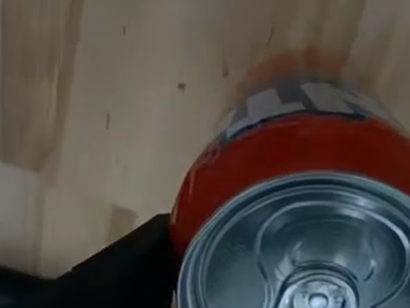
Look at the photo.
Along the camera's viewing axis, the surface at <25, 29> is 20.9 cm out.
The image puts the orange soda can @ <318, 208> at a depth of 8.6 cm.
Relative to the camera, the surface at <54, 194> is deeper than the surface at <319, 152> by 15.0 cm.
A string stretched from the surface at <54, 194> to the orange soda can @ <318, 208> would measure 17.9 cm.
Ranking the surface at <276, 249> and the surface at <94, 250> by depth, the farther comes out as the surface at <94, 250>.
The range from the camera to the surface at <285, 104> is 10.6 cm.
